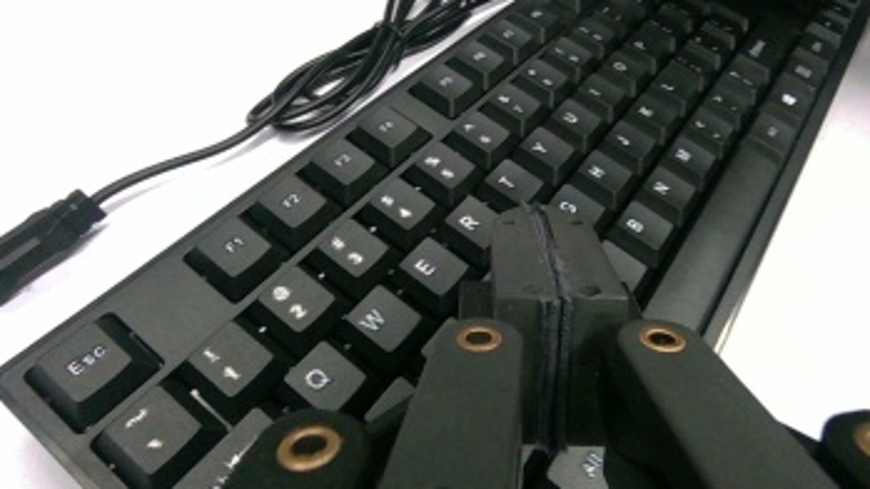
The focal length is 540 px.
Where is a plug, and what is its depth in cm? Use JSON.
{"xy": [23, 248], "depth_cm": 13.7}
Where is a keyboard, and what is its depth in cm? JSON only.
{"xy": [372, 205], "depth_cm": 14.9}
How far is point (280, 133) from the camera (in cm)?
18.7
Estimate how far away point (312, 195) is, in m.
0.147
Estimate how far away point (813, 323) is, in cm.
17.1
